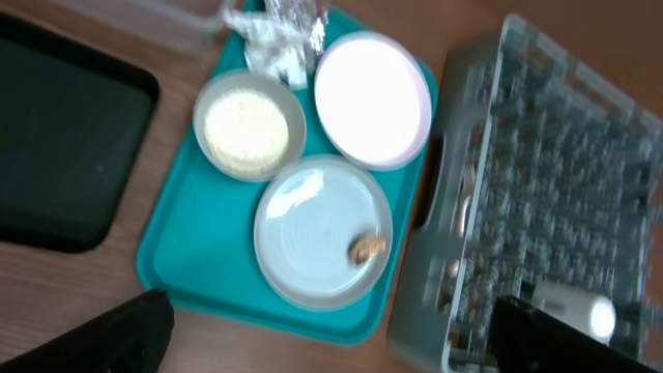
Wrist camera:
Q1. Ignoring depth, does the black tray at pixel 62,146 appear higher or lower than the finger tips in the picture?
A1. Higher

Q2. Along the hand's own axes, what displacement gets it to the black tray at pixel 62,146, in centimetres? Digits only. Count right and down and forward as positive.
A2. [-26.6, 3.6, 24.2]

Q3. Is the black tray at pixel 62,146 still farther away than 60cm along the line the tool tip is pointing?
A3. No

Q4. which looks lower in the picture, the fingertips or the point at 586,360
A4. The point at 586,360

